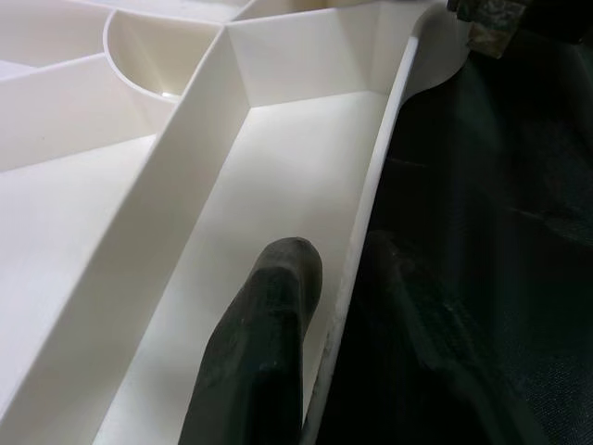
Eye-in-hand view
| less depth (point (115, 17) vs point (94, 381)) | Point (94, 381) |
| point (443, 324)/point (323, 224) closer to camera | Point (443, 324) |
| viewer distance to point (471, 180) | 131 millimeters |
